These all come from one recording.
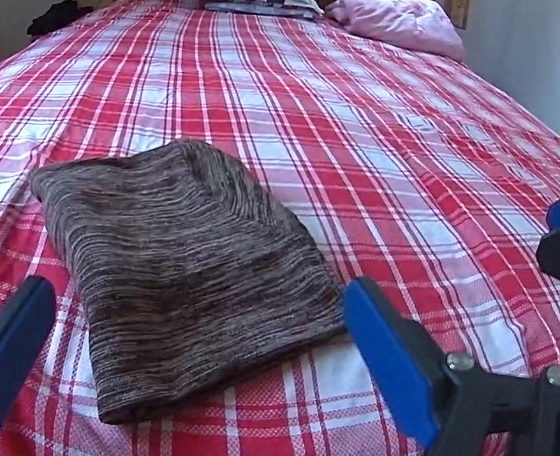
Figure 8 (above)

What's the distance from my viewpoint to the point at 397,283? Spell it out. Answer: thirty-five centimetres
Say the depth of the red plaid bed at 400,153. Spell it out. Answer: fifty-nine centimetres
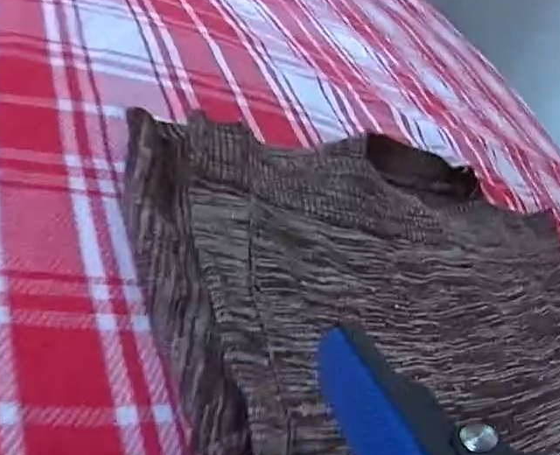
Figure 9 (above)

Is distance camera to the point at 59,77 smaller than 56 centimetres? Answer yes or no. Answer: yes
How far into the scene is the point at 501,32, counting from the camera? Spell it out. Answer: two hundred five centimetres
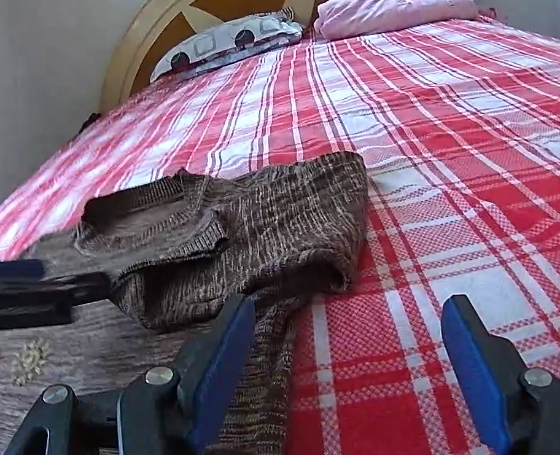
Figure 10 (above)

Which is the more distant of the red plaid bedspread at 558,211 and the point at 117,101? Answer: the point at 117,101
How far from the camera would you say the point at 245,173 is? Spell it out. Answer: forty-two centimetres
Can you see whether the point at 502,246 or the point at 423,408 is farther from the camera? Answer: the point at 502,246
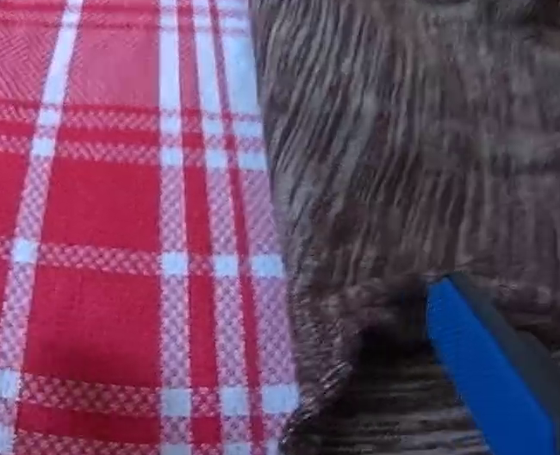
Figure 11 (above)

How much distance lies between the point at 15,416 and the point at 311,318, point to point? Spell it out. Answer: eight centimetres
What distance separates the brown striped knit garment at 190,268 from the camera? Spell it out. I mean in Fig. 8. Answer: twenty-eight centimetres
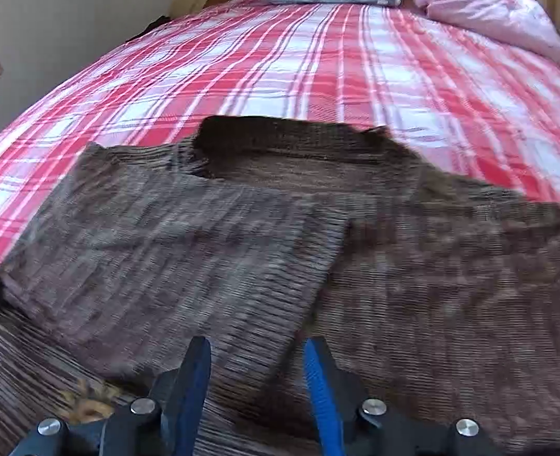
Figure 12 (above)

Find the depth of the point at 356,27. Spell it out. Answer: sixty-five centimetres
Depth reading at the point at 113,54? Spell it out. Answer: seventy-eight centimetres
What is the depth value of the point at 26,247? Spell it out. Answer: twenty centimetres
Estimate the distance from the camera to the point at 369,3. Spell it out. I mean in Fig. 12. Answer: ninety-four centimetres
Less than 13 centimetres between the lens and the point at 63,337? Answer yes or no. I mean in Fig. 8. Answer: no
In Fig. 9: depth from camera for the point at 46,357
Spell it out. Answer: seventeen centimetres
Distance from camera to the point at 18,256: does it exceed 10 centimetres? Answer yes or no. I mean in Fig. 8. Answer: yes
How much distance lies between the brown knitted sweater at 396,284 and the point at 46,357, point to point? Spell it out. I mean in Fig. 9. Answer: twenty centimetres
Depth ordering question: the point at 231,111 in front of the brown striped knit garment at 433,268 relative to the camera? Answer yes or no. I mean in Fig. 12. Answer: no
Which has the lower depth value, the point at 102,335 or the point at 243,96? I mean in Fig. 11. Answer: the point at 102,335
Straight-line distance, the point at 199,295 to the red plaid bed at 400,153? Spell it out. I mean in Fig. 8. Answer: forty-three centimetres
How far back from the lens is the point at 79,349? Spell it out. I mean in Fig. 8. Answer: twenty-four centimetres
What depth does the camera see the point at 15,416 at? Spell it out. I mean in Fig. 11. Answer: eleven centimetres
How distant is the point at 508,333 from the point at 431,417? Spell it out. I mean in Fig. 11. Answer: five centimetres
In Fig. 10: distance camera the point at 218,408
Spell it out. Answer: eight centimetres
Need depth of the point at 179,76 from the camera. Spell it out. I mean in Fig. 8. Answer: sixty-nine centimetres
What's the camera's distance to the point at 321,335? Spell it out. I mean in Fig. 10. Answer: nineteen centimetres
